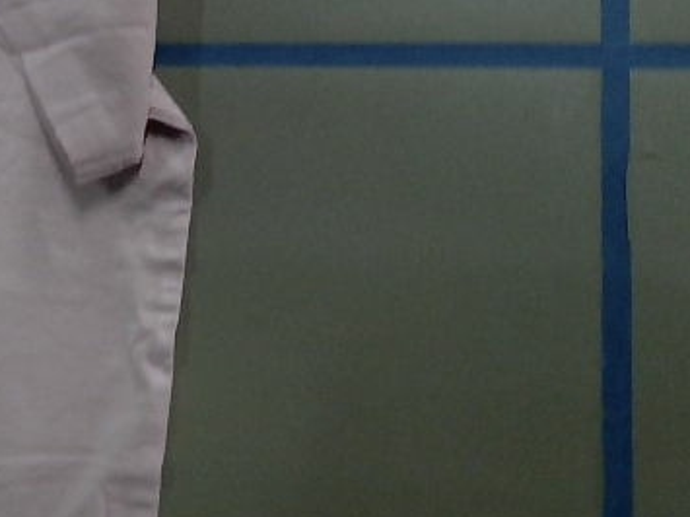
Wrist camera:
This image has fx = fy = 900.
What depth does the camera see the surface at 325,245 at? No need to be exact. 34 cm.
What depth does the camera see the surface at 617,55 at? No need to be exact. 34 cm.
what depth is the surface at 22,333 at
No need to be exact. 34 cm.
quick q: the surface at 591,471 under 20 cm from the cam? No.
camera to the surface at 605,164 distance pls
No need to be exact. 33 cm.
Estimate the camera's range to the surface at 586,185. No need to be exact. 33 cm.
